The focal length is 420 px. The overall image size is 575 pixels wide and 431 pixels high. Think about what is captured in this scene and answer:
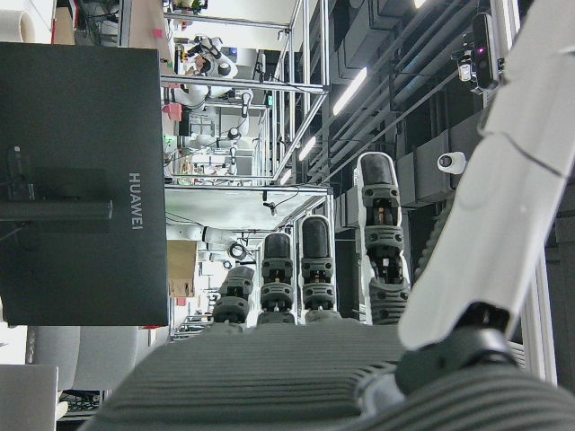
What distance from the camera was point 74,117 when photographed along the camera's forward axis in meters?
0.719

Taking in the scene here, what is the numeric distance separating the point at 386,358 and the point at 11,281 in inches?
34.82

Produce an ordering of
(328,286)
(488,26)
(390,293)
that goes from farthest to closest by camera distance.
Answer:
(488,26) → (328,286) → (390,293)

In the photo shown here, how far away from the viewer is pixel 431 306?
0.093 meters

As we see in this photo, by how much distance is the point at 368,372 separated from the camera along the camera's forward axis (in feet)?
0.320

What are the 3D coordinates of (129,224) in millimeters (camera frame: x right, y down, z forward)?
(-297, 11, 779)

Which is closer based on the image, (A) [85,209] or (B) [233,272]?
(B) [233,272]

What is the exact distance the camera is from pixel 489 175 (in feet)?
0.303

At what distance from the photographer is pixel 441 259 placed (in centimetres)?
9.6

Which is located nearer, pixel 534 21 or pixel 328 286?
pixel 534 21

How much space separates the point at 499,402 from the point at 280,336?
0.187 feet

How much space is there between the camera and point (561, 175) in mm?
86

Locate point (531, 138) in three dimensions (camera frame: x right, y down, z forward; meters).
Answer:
(0.052, -0.017, 0.089)

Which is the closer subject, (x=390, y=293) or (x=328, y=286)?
(x=390, y=293)

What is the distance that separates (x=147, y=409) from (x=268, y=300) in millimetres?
127

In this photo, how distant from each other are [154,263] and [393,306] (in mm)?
702

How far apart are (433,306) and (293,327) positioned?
0.042 meters

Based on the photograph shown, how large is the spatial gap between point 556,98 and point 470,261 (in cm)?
4.0

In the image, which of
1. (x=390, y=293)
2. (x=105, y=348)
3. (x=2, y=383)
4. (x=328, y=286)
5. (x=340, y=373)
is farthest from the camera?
(x=105, y=348)

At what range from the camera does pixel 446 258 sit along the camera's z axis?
95 mm

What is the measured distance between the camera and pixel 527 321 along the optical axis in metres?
0.665

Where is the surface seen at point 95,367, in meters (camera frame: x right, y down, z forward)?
(-0.893, 0.691, 1.924)

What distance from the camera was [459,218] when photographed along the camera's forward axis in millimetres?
95
